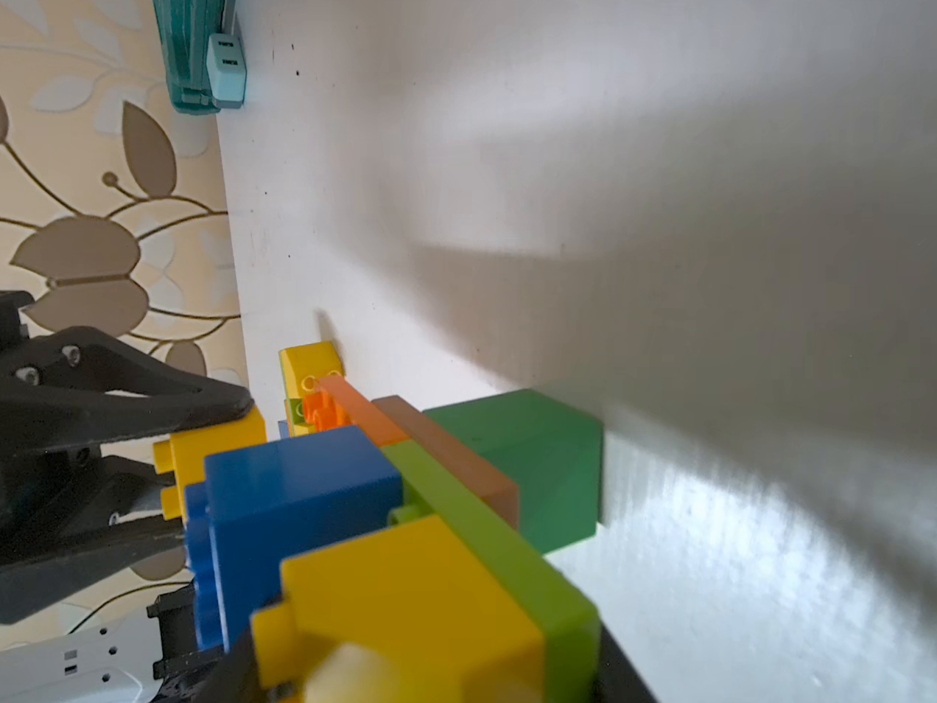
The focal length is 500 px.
After exchanging the positions of the blue brick at (306, 491) and the yellow brick at (404, 645), would the camera see the yellow brick at (404, 645) as the more distant of the two?
A: yes
B: no

A

Which side edge, left or right, would the blue brick at (306, 491) leave the frame through if it took the shortest horizontal path out?
A: right
B: left

B

